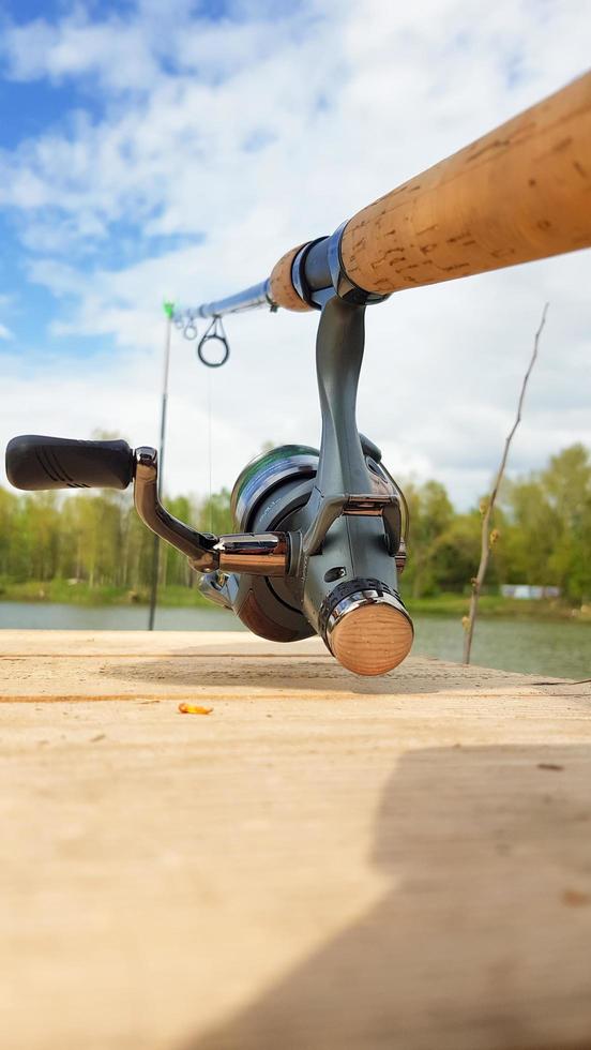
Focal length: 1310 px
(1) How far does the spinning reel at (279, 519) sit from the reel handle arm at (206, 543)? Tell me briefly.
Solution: Close to 0.031m.
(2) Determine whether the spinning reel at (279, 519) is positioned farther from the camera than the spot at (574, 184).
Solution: Yes
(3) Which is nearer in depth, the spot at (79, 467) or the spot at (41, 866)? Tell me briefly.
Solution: It's the spot at (41, 866).
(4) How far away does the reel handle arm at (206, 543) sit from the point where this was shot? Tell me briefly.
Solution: Somewhere near 0.393m.
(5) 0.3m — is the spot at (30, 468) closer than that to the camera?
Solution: No
